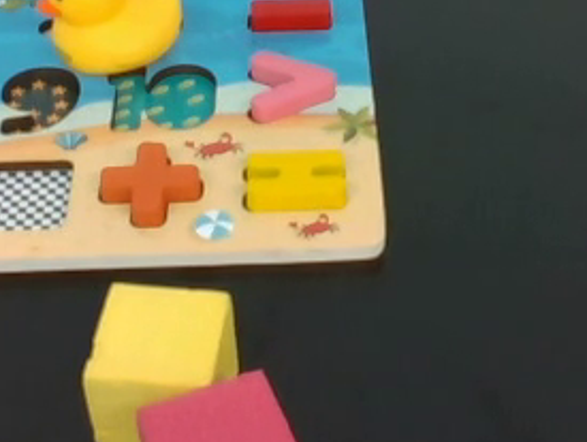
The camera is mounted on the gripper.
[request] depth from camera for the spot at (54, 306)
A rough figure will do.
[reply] Somewhere near 400 mm.
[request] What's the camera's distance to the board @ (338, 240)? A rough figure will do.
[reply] I'd say 412 mm.
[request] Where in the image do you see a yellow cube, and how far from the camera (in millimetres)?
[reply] (159, 361), 337 mm
